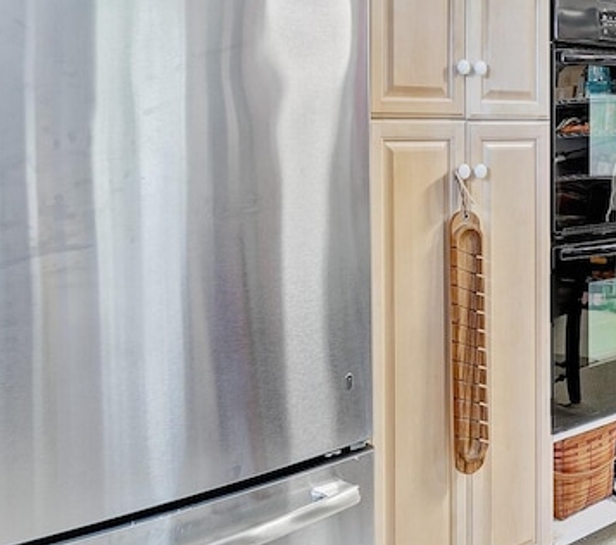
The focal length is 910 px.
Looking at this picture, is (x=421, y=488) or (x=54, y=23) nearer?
(x=54, y=23)

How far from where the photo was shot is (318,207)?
159 centimetres

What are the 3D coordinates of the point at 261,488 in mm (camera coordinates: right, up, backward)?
(-77, -361, -1532)

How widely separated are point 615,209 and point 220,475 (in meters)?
1.54

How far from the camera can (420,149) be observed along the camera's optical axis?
205 cm

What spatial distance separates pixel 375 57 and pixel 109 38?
0.77 metres

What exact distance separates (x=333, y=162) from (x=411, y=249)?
51cm

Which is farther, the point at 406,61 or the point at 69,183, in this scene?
the point at 406,61

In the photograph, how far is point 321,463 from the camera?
1.63 m

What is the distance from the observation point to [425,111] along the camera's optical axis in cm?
205

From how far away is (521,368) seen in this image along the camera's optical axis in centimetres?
234

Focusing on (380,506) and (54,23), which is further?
(380,506)

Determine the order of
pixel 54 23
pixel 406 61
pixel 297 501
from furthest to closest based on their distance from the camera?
pixel 406 61, pixel 297 501, pixel 54 23

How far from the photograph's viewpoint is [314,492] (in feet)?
5.24

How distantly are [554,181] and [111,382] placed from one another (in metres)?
1.42

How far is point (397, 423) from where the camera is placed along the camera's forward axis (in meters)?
2.06

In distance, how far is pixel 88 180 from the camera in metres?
1.33

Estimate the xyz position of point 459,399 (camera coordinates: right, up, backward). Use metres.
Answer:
(0.36, -0.30, -2.15)

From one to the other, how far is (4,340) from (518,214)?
1.41 metres

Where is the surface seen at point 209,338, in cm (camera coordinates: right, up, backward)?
(-16, -11, -146)

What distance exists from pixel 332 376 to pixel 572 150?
3.71 ft

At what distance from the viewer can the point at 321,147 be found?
1.59m

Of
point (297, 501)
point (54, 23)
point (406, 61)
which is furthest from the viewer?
point (406, 61)
